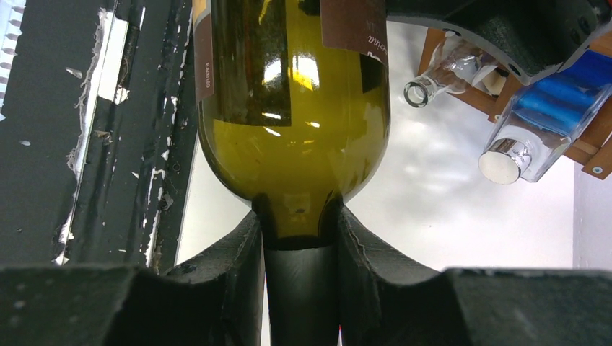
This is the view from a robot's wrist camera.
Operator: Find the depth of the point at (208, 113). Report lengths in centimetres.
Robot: 10.9 centimetres
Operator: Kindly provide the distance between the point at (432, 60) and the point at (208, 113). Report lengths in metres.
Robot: 0.338 metres
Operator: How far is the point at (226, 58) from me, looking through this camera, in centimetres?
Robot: 10.2 centimetres
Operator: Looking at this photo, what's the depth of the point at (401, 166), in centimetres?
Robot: 39.8 centimetres
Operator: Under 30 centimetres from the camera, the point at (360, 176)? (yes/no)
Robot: Yes
